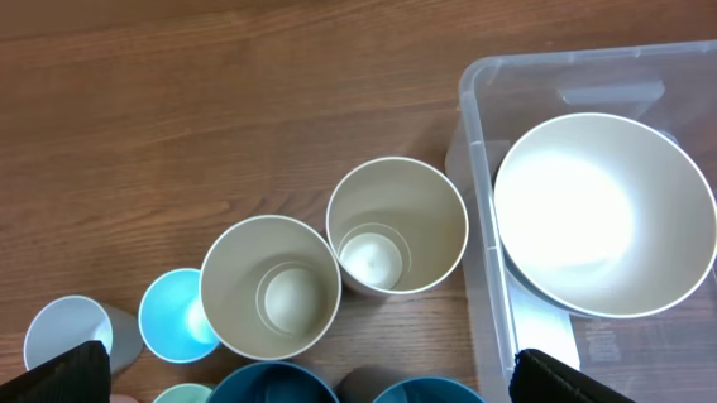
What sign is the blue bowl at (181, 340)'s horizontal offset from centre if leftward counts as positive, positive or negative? positive
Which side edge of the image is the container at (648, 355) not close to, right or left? left
